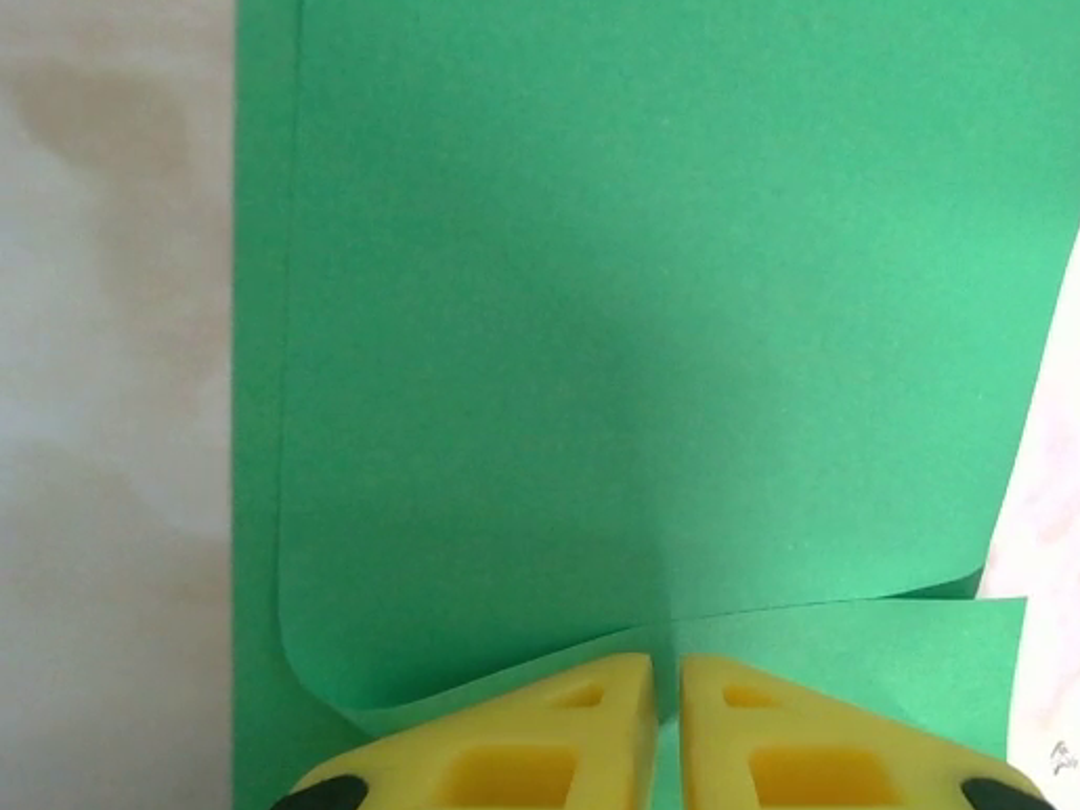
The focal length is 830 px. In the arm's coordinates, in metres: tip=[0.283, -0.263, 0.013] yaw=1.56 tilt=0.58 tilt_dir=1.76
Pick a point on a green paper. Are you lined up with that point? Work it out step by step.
Green paper: at (693, 259)
Going straight down, the gripper lands at: (659, 686)
Error right in the image ≈ 0.003 m
Error up in the image ≈ 0.049 m
Image right, in the arm's axes = (cos(yaw), sin(yaw)) = (cos(1.56), sin(1.56)) = (0.011, 1.000)
Image up, in the arm's axes = (-sin(yaw), cos(yaw)) = (-1.000, 0.011)
Move = error right × image right + error up × image up = 0.003 × (0.011, 1.000) + 0.049 × (-1.000, 0.011) = (-0.049, 0.004) m
Target = tip + move = (0.283, -0.263) + (-0.049, 0.004) = (0.234, -0.259) m
Distance to move = √((-0.049)² + 0.004²) = 0.049 m
Lined up (within 0.02 m)? 0.049 ≥ 0.02, so no
